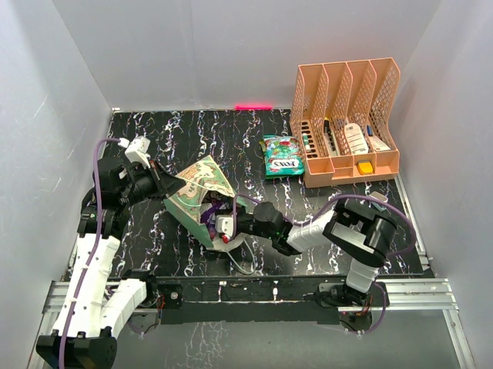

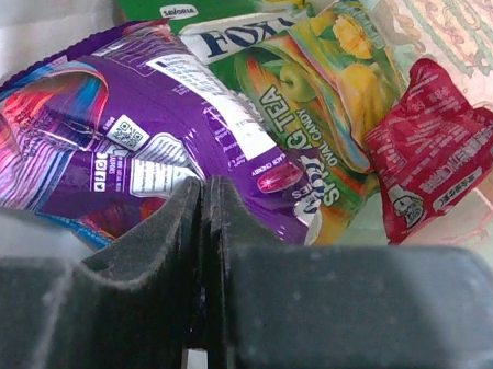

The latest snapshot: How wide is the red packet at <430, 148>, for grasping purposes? Looks like 0.060 meters.
